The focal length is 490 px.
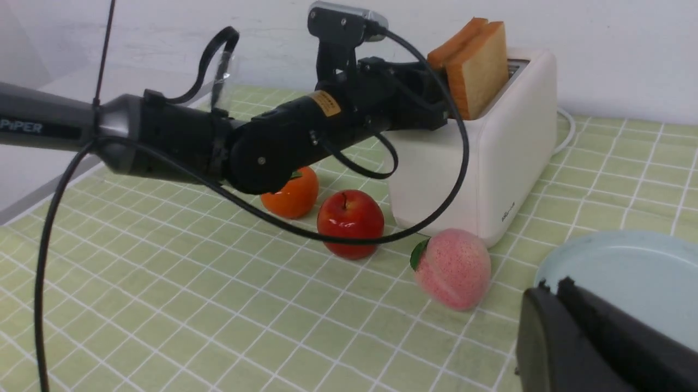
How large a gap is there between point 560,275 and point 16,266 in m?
0.754

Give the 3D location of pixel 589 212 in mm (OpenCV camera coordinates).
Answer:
(269, 9, 582)

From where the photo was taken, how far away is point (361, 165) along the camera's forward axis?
30.36 inches

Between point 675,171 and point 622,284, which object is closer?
point 622,284

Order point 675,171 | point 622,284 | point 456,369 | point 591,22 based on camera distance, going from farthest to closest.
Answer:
1. point 591,22
2. point 675,171
3. point 622,284
4. point 456,369

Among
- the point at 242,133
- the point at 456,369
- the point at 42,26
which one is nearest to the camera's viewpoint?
the point at 242,133

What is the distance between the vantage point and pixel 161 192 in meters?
0.836

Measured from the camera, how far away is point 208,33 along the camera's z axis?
1199mm

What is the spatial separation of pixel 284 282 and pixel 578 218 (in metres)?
0.353

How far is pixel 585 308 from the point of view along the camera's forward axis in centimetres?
9.6

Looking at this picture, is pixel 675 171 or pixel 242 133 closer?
pixel 242 133

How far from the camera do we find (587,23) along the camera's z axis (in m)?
0.695

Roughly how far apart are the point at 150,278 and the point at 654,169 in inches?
25.90

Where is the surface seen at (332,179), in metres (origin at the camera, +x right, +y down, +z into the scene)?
(-0.042, -0.039, 0.757)

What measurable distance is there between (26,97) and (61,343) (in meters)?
0.375

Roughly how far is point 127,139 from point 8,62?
1.607 metres

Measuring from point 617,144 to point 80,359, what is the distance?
28.49 inches

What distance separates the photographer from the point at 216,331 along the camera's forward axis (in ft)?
1.814

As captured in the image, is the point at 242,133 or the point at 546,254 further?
the point at 546,254

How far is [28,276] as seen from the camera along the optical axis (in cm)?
71.0

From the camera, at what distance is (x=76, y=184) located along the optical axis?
928mm

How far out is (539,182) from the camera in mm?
646

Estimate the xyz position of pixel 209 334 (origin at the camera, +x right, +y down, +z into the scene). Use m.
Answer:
(-0.167, 0.144, 0.551)
